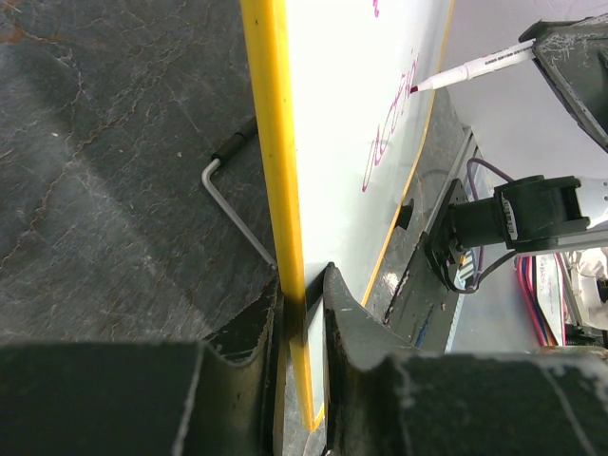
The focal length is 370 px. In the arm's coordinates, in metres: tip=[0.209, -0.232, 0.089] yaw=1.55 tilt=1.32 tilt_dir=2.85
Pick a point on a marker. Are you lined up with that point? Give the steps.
Marker: pixel (520, 52)
Going straight down, the gripper lands at: (192, 299)
Offset right in the image ≈ 0.097 m
Offset up in the image ≈ 0.132 m
Image right, in the arm's axes = (cos(yaw), sin(yaw)) = (cos(1.55), sin(1.55)) = (0.021, 1.000)
Image up, in the arm's axes = (-sin(yaw), cos(yaw)) = (-1.000, 0.021)
Move = offset right · image right + offset up · image up = 0.097 · (0.021, 1.000) + 0.132 · (-1.000, 0.021) = (-0.130, 0.100) m
Target = tip + move = (0.209, -0.232) + (-0.130, 0.100) = (0.079, -0.132) m
Length of the move = √((-0.130)² + 0.100²) = 0.164 m
Lined up (within 0.02 m)? 0.164 ≥ 0.02, so no
